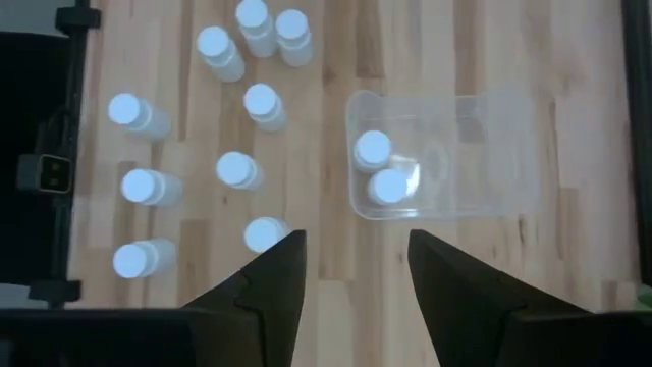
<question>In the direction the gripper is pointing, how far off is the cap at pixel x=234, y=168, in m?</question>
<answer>0.244</answer>
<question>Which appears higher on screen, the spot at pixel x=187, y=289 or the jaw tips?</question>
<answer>the jaw tips</answer>
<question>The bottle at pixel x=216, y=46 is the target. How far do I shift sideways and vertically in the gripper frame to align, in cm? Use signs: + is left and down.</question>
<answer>(+13.3, -7.3)</answer>
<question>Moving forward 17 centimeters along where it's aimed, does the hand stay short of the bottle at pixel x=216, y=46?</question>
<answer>yes</answer>
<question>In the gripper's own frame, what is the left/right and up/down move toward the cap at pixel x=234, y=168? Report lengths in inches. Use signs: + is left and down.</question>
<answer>(+4.3, +2.0)</answer>
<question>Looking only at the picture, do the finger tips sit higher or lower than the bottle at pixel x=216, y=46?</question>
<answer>lower</answer>
